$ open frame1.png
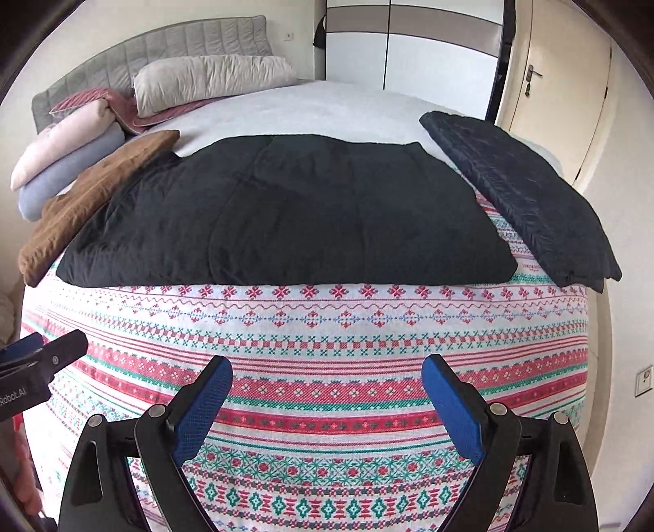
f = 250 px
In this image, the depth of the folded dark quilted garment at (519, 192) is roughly 30.4 centimeters.
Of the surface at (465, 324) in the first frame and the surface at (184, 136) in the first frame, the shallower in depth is the surface at (465, 324) in the first frame.
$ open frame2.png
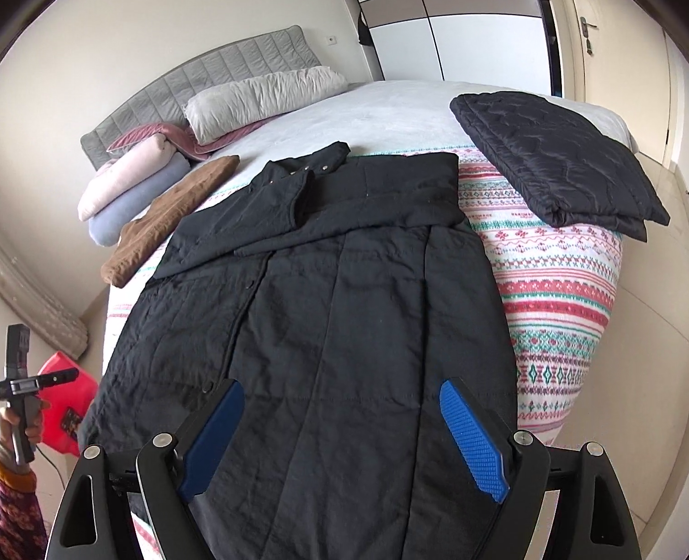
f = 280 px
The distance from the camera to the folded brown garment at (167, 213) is 70.0 centimeters.
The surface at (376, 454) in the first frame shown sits 15.4 centimeters from the camera.
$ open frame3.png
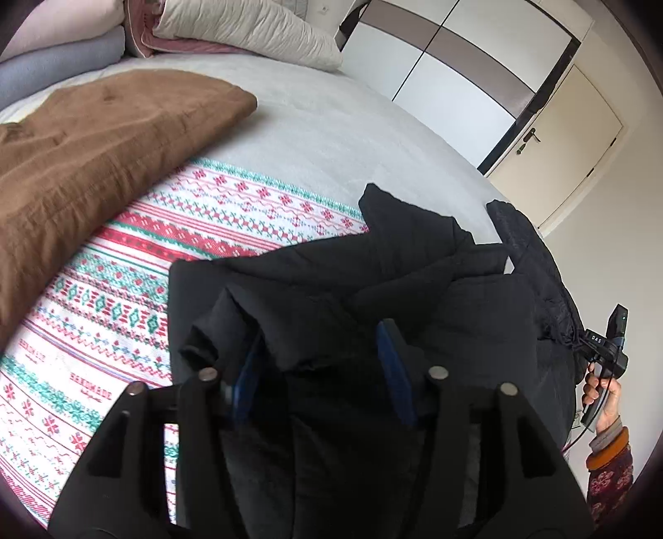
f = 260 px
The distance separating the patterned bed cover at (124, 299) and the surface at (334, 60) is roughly 130.1 centimeters.
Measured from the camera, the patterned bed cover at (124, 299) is 15.0 centimeters away.
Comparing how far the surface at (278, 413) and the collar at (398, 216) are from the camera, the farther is the collar at (398, 216).
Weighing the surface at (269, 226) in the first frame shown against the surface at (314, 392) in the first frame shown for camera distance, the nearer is the surface at (314, 392) in the first frame shown.
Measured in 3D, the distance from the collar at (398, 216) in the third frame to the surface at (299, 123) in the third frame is 30.1 centimeters.
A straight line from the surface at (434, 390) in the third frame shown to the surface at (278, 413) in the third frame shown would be 9.9 centimeters long.
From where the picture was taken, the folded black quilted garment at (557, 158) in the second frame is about 30.2 centimeters away.
